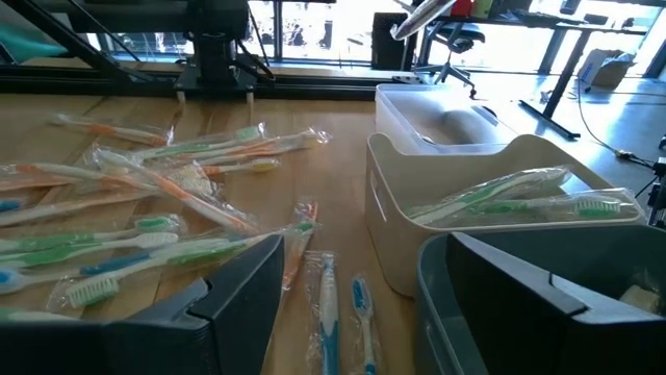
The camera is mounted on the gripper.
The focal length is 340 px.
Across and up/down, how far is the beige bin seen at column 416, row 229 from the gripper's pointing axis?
right 0.039 meters, then down 0.047 meters
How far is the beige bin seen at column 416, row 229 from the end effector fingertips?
0.118 meters
